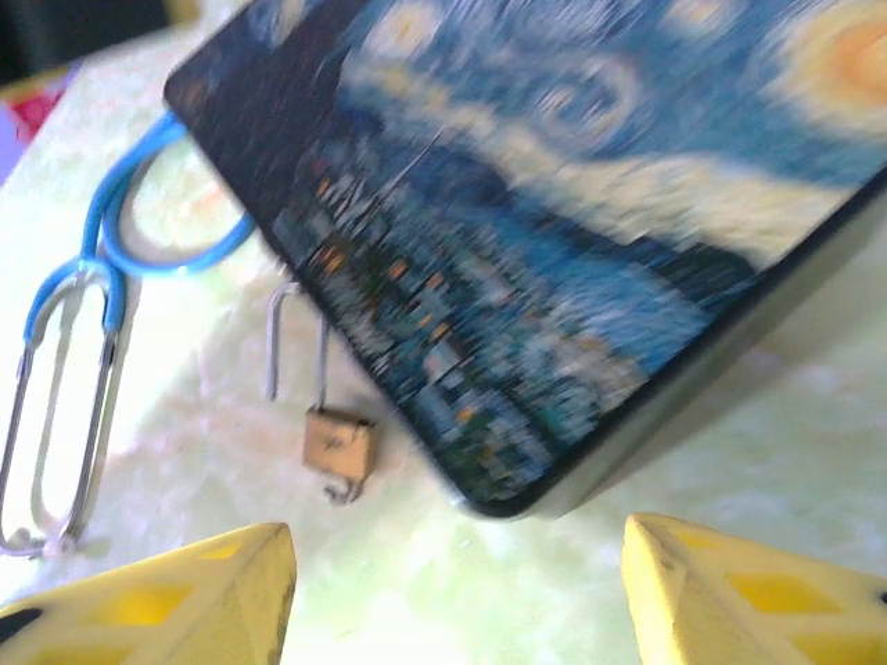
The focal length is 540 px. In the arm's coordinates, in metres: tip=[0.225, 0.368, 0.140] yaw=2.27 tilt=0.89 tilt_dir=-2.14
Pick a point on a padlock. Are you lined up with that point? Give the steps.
Padlock: at (337, 446)
Where the gripper would land if lowered straight down: (571, 553)
Gap right in the picture ≈ -0.088 m
Gap up in the picture ≈ 0.043 m
Picture right, in the arm's axes = (cos(yaw), sin(yaw)) = (cos(2.27), sin(2.27)) = (-0.644, 0.765)
Picture up, in the arm's axes = (-sin(yaw), cos(yaw)) = (-0.765, -0.644)
Move = gap right × picture right + gap up × picture up = -0.088 × (-0.644, 0.765) + 0.043 × (-0.765, -0.644) = (0.024, -0.095) m
New position = tip + move = (0.225, 0.368) + (0.024, -0.095) = (0.249, 0.273) m
Distance to move = √(0.024² + (-0.095)²) = 0.098 m
Lined up (within 0.02 m)? 0.098 ≥ 0.02, so no
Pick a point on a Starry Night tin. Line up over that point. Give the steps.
Starry Night tin: at (555, 208)
Where the gripper would land if lowered straight down: (571, 553)
Gap right in the picture ≈ 0.019 m, after correcting for the viewing angle (in raw pixels, the point is left of the landing spot)
Gap up in the picture ≈ 0.090 m
Picture right, in the arm's axes = (cos(yaw), sin(yaw)) = (cos(2.27), sin(2.27)) = (-0.644, 0.765)
Picture up, in the arm's axes = (-sin(yaw), cos(yaw)) = (-0.765, -0.644)
Move = gap right × picture right + gap up × picture up = 0.019 × (-0.644, 0.765) + 0.090 × (-0.765, -0.644) = (-0.081, -0.043) m
New position = tip + move = (0.225, 0.368) + (-0.081, -0.043) = (0.144, 0.325) m
Distance to move = √((-0.081)² + (-0.043)²) = 0.092 m
Lined up to begin with (within 0.02 m)? 0.092 ≥ 0.02, so no
